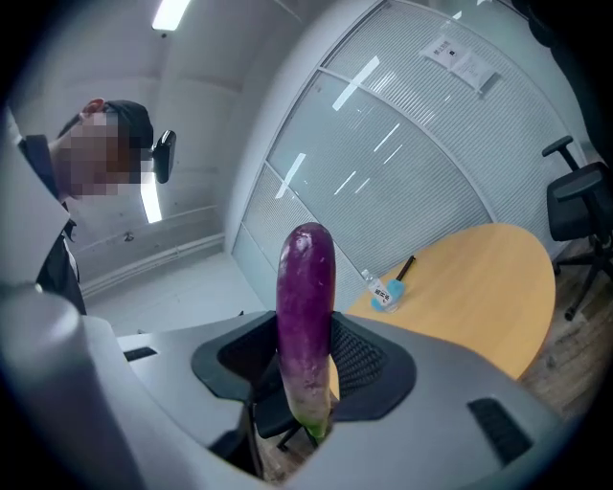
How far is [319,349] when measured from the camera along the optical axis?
95mm

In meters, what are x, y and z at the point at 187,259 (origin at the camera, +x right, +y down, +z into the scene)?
(-2.509, 0.355, 2.564)

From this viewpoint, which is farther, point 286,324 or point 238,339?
point 286,324

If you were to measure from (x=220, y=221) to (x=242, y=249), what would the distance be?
916mm

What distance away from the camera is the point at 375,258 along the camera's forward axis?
1.106 metres

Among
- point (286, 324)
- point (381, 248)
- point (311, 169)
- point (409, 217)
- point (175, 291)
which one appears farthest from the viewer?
point (175, 291)

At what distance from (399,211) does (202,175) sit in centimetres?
314.3

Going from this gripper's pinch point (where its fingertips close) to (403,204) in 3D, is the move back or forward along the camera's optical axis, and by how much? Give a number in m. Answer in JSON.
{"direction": "forward", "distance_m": 0.751}

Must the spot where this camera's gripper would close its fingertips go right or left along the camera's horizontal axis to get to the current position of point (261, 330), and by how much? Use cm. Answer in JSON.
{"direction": "left", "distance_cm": 2.2}

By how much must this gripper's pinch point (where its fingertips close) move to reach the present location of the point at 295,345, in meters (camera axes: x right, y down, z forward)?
(0.000, 0.024, -0.012)

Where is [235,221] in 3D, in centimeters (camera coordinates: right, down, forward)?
(-123.6, -38.0, 238.6)

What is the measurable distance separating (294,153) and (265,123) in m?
0.613

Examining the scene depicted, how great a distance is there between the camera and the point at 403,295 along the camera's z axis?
598mm

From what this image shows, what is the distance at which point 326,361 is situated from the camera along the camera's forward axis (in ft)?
0.314

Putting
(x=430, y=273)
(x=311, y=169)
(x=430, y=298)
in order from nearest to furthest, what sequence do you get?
1. (x=430, y=298)
2. (x=430, y=273)
3. (x=311, y=169)

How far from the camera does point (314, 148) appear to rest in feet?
3.672

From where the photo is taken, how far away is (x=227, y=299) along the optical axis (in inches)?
99.78

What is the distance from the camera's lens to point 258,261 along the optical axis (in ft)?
7.538

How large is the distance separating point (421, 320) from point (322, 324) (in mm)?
519

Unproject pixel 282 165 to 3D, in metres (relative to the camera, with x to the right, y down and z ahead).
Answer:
(-0.244, -0.816, 1.393)

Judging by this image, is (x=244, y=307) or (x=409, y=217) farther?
(x=244, y=307)

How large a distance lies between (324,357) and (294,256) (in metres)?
0.084

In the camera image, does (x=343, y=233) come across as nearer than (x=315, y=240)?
No

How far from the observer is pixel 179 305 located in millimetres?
2049

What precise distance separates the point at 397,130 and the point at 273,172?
1.230m

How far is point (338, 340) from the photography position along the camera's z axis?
0.091 m

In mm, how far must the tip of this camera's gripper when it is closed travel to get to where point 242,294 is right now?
3055
